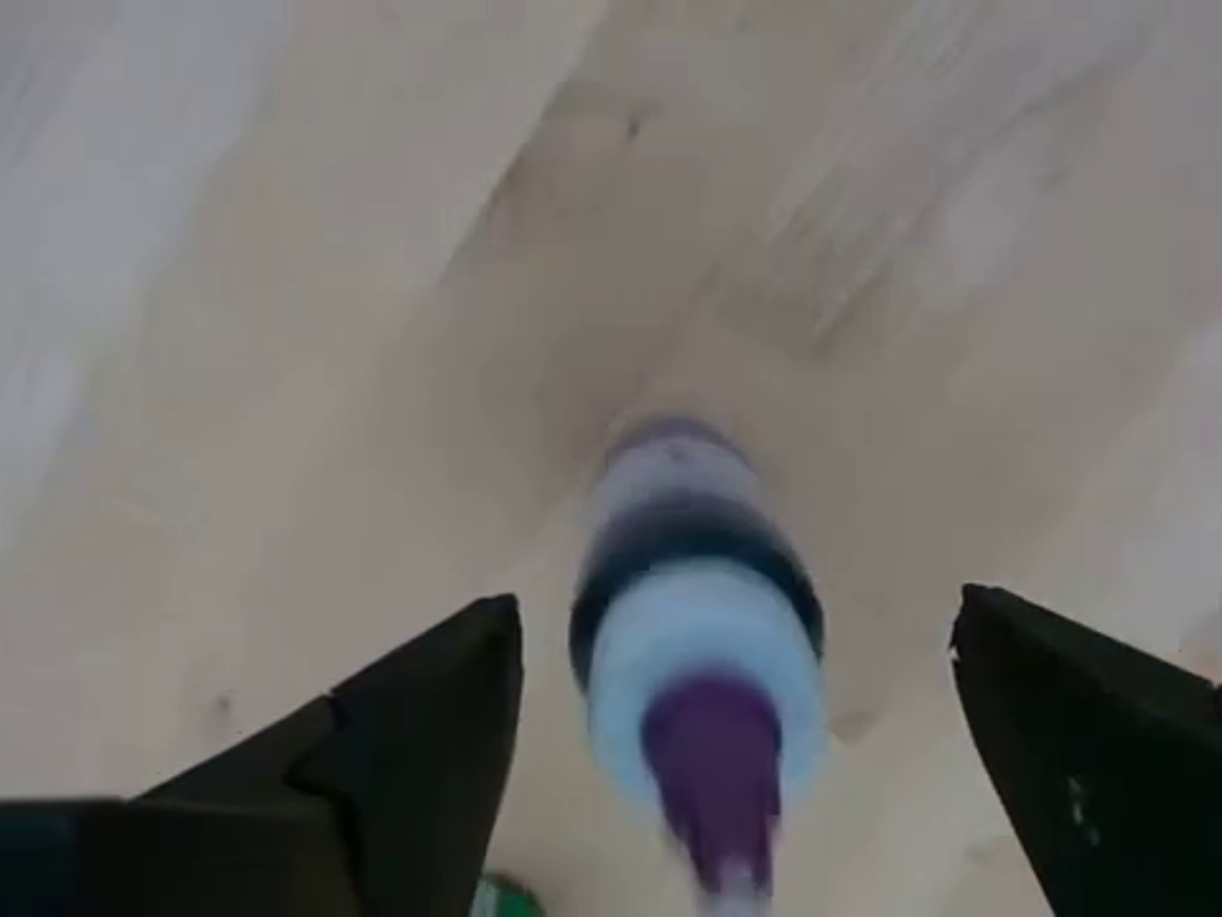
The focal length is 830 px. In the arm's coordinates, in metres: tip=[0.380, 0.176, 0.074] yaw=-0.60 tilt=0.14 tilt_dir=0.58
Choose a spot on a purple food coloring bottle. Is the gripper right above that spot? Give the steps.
Purple food coloring bottle: at (696, 635)
Spot straight below the gripper: (732, 611)
Gap right in the image ~ -0.006 m
Gap up in the image ~ 0.008 m, after correcting for the viewing angle (in raw pixels, the point is below the landing spot)
Image right, in the arm's axes = (cos(yaw), sin(yaw)) = (cos(-0.60), sin(-0.60)) = (0.825, -0.565)
Image up, in the arm's axes = (-sin(yaw), cos(yaw)) = (0.565, 0.825)
Move = gap right * image right + gap up * image up = -0.006 * (0.825, -0.565) + 0.008 * (0.565, 0.825) = (0.000, 0.010) m
Target = tip + move = (0.380, 0.176) + (0.000, 0.010) = (0.380, 0.186) m
Length of the move = sqrt(0.000**2 + 0.010**2) = 0.010 m
Lined up (within 0.02 m)? 0.010 < 0.02, so yes
